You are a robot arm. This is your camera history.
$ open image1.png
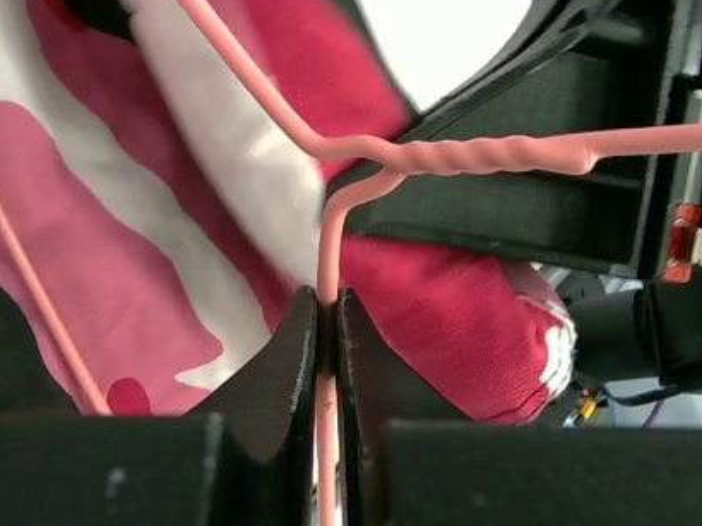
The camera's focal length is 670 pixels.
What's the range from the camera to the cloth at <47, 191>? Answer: 0.214 meters.
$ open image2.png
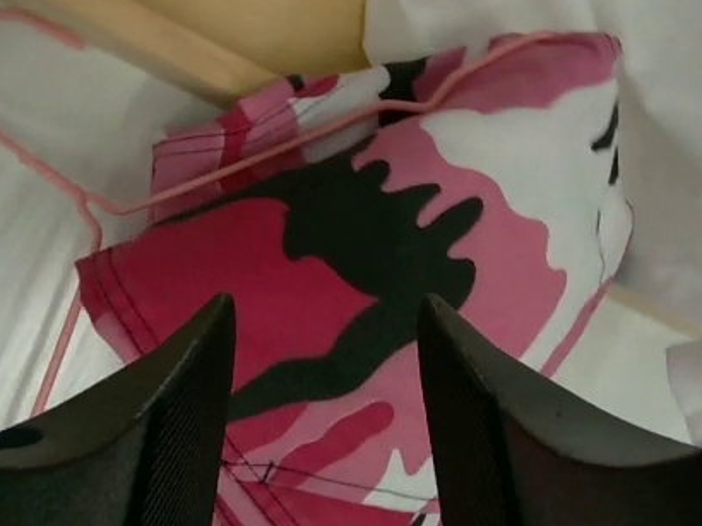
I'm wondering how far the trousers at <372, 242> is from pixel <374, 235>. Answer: 0.003 meters.
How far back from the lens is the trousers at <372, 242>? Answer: 0.251 meters.
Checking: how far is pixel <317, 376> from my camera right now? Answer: 0.251 meters.
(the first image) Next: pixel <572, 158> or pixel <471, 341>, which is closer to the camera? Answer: Pixel <572, 158>.
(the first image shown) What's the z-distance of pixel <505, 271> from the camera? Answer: 0.183 meters.
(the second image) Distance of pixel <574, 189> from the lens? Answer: 0.276 meters.
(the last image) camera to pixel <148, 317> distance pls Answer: 0.244 meters.
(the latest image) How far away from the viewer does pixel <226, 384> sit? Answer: 0.133 meters.
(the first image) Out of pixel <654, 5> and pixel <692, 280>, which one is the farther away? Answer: Pixel <692, 280>.
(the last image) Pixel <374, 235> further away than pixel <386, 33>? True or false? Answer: False.
